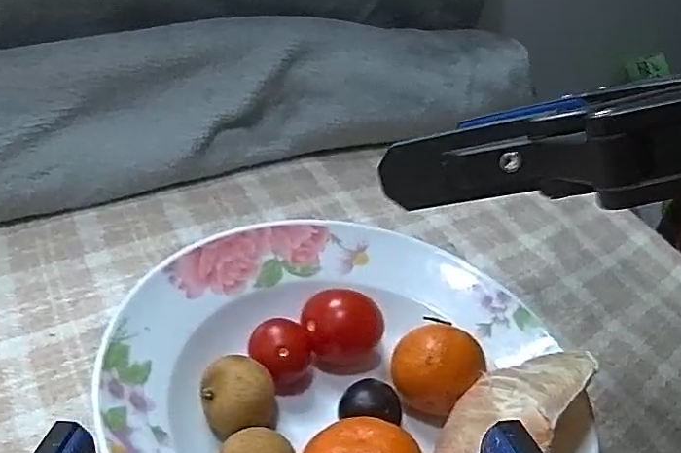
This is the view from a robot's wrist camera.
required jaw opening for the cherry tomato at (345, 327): 0.029 metres
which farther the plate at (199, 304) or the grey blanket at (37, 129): the grey blanket
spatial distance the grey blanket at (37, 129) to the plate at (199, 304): 0.132 metres
